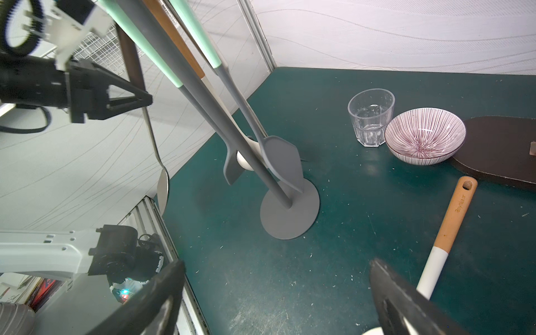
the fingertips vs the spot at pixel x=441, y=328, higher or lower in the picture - Higher.
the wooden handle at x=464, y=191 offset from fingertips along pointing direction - 0.180 m.
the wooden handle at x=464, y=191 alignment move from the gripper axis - Right 0.288 m / down 0.077 m.
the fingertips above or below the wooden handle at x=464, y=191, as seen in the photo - Below.
